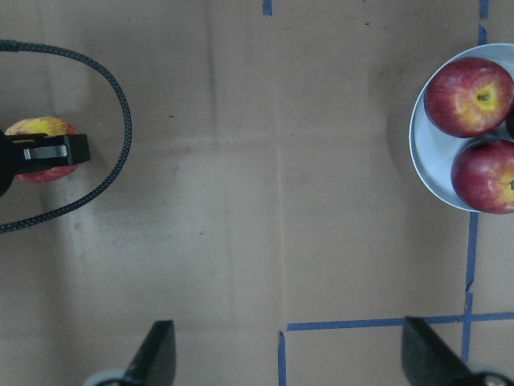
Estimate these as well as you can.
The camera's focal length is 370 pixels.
How much farther forward along the gripper's axis is the plate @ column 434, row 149 than the fingertips, in m?

approximately 0.277 metres

Which way is the plate, left or right of the gripper jaws?

right

Check the wrist cam and decide if the hand goes up or down to aim at the plate.

up

